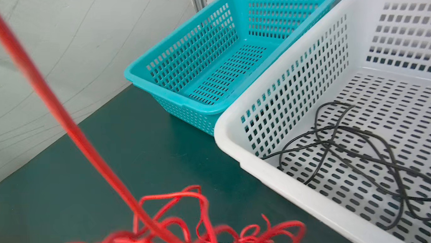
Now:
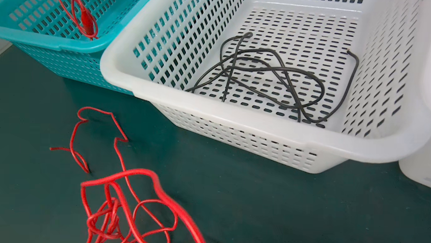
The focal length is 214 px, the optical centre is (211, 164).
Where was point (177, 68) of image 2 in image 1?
[273, 130]
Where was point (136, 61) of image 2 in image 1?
[241, 127]
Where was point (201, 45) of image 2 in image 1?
[298, 109]
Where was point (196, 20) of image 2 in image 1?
[298, 88]
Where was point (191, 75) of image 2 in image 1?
[284, 136]
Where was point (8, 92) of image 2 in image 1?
[129, 119]
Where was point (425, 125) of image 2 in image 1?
out of view
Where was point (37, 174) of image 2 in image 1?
[139, 194]
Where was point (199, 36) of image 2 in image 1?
[297, 102]
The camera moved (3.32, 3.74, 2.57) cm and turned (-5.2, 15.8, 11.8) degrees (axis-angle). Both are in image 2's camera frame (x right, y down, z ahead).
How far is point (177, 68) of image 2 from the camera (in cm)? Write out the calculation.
In image 1: (273, 130)
Lens distortion: small, but non-square pixels can throw off triangulation
Estimated depth ≈ 27.9 cm
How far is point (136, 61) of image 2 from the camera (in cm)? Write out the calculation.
In image 1: (241, 127)
Lens distortion: small, but non-square pixels can throw off triangulation
Estimated depth ≈ 22.6 cm
